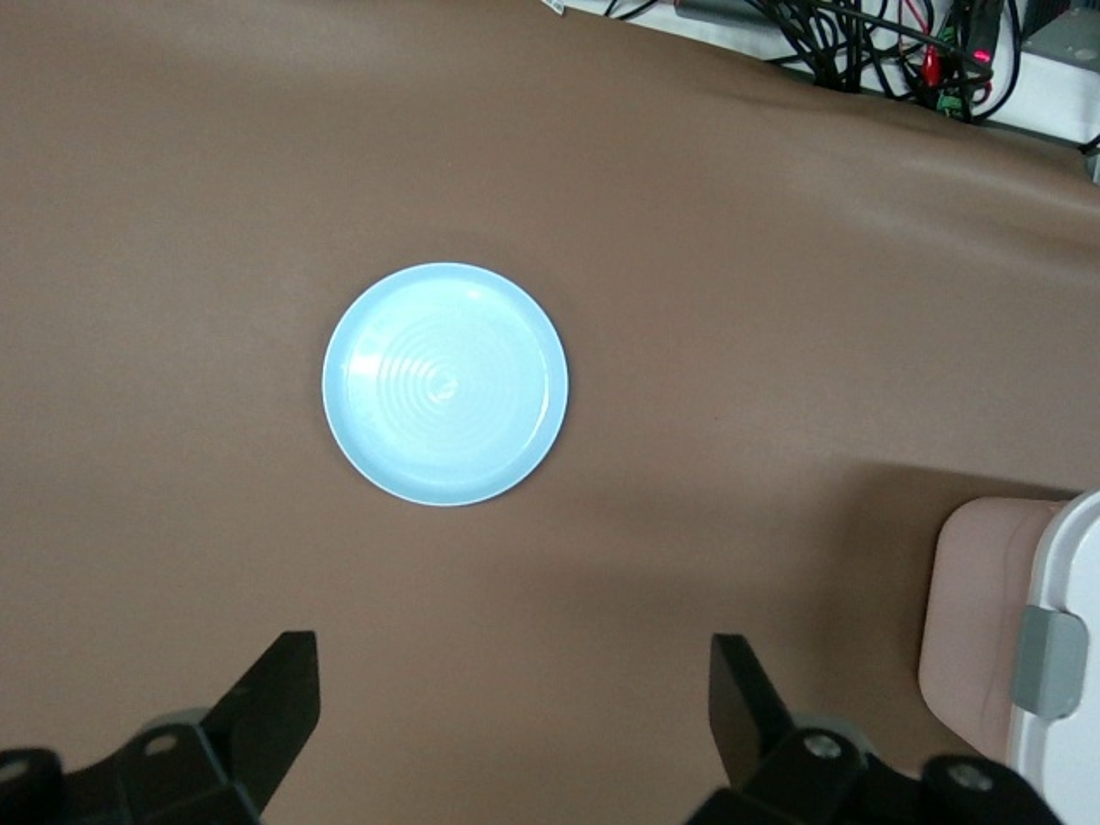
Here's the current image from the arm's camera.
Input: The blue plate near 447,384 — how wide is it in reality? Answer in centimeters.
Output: About 18.5 centimeters, judging by the image.
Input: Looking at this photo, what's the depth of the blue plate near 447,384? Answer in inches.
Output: Depth: 20.4 inches.
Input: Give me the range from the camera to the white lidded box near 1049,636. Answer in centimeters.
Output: Around 40.8 centimeters.
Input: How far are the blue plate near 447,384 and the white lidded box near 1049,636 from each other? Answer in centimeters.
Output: It's about 43.6 centimeters.
